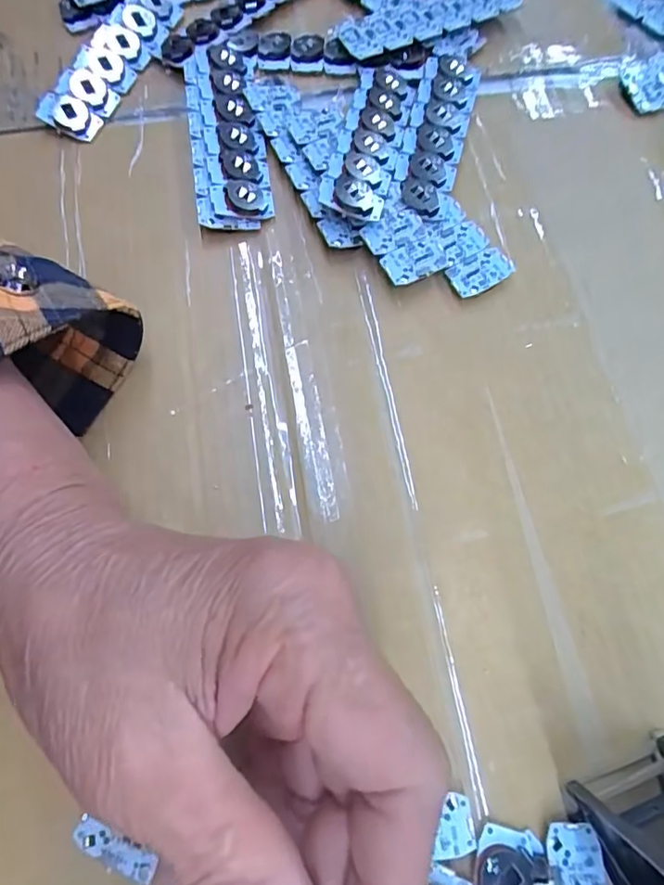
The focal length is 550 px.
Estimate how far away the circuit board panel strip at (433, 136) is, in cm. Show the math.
Edges: (460, 58), (419, 214)
Real size ~ 8.2 cm
Apparent size = sqrt((460 - 419)**2 + (214 - 58)**2) = 161 px
Distance from the camera = focal length * real size / apparent size = 550 * 8.2 / 161 = 28.0 cm
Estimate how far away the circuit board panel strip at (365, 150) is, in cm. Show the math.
Edges: (387, 67), (344, 217)
Real size ~ 7.6 cm
Apparent size = sqrt((387 - 344)**2 + (217 - 67)**2) = 156 px
Distance from the camera = focal length * real size / apparent size = 550 * 7.6 / 156 = 26.8 cm
